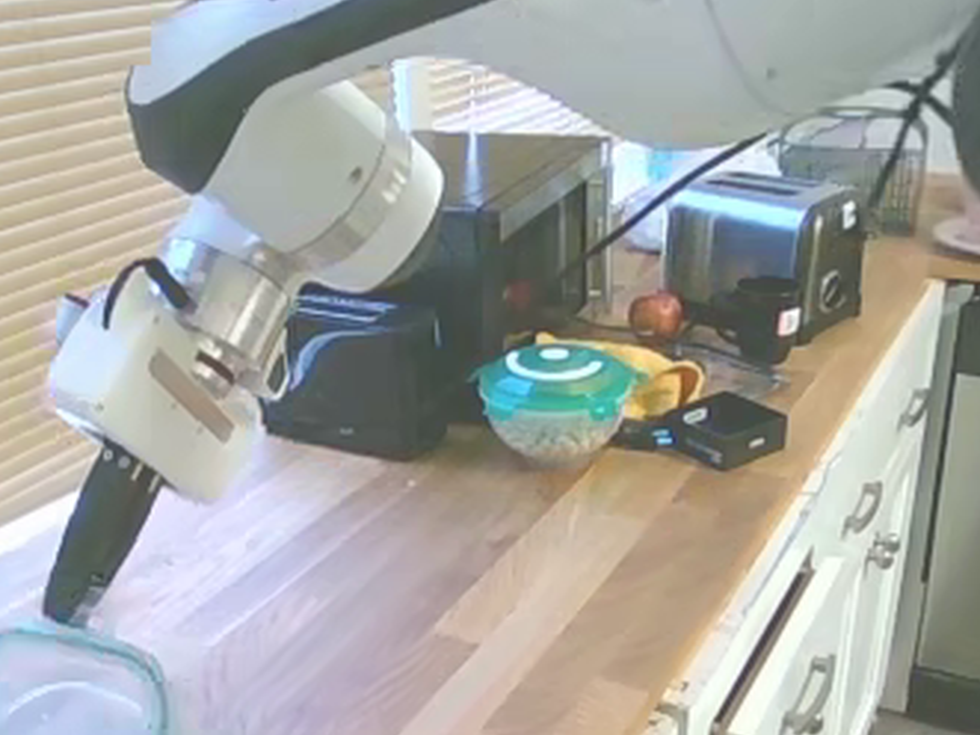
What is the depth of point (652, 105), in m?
0.481
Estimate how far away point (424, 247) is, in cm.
64.9
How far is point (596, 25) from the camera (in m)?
0.468
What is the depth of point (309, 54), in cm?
52.2
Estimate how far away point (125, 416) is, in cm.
63.0
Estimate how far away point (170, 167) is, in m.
0.581
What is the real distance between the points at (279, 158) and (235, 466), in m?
0.253
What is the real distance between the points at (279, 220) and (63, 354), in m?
0.132
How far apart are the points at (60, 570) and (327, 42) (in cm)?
33.6
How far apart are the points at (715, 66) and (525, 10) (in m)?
0.080
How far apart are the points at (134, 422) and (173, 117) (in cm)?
16.7
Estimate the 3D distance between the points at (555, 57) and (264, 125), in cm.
15.6
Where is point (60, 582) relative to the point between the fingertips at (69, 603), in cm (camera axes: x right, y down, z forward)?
-0.3, -1.3, -0.6
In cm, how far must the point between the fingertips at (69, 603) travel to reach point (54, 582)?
1.5
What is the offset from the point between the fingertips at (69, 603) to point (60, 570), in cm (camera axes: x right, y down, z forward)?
-0.3, -1.9, -0.6
